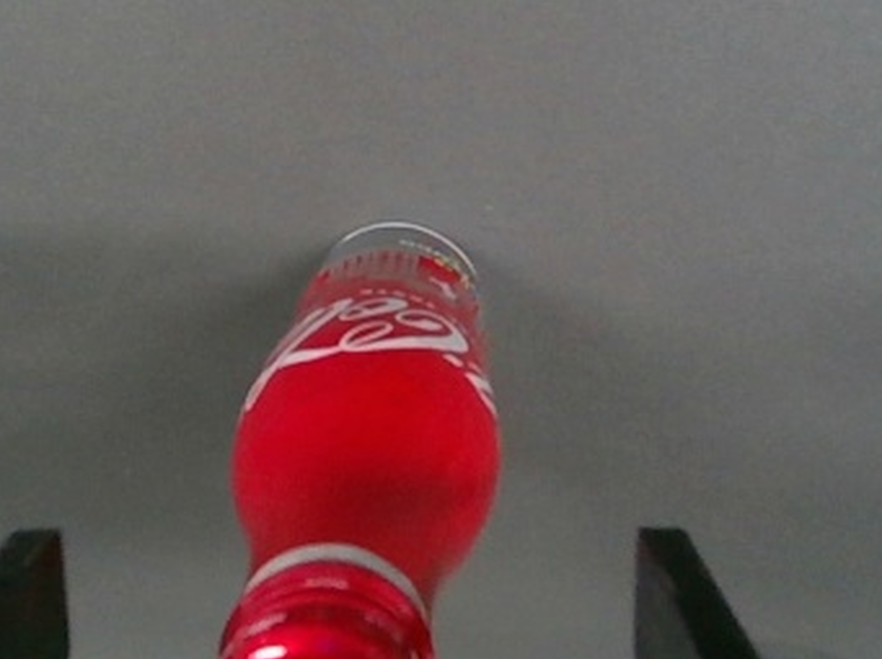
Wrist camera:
**Determine how far the end effector tips are from the coke bottle.**
2.6 centimeters

